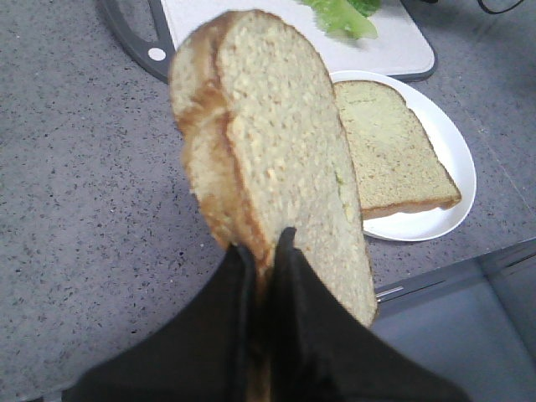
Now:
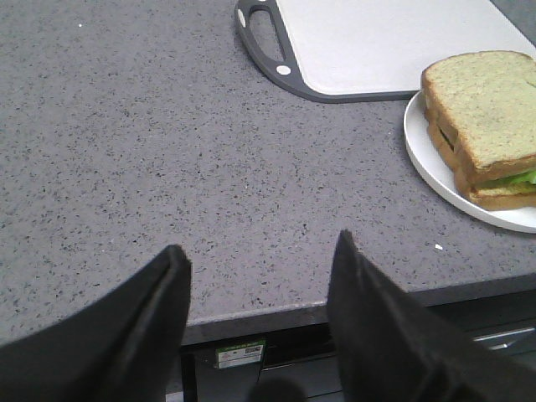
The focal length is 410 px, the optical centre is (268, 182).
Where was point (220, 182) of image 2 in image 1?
[80, 208]
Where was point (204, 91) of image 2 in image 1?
[57, 82]
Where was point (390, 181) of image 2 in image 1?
hidden
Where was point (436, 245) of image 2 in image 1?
hidden
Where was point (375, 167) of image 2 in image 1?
hidden
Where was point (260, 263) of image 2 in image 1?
[129, 306]
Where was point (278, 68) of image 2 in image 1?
[150, 51]
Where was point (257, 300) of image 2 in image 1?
hidden
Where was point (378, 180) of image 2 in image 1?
hidden
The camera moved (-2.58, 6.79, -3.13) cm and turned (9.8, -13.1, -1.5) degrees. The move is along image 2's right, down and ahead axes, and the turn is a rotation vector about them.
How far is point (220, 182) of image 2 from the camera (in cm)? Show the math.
Match in image 1: (80, 208)
Lens distortion: small
With the camera's turn undone = (80, 208) rotated by (-9.8, 13.1, 1.5) degrees = (180, 272)
Parallax in y = 272 - 182 = 90 px
Pixels from centre = 272 - 182 = 90 px
Depth = (focal length * move down - pixels from centre * move ahead) / parallax = (410 * 6.79 - 90 * (-3.13)) / 90 = (2783.9 - (-281.7)) / 90 = 3065.6 / 90 = 34.1 cm
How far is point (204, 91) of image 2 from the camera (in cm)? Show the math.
Match in image 1: (57, 82)
Lens distortion: small
With the camera's turn undone = (57, 82) rotated by (-9.8, 13.1, 1.5) degrees = (170, 156)
Parallax in y = 156 - 91 = 65 px
Pixels from centre = 156 - 182 = -26 px
Depth = (focal length * move down - pixels from centre * move ahead) / parallax = (410 * 6.79 - (-26) * (-3.13)) / 65 = (2783.9 - 81.38) / 65 = 2702.52 / 65 = 41.6 cm
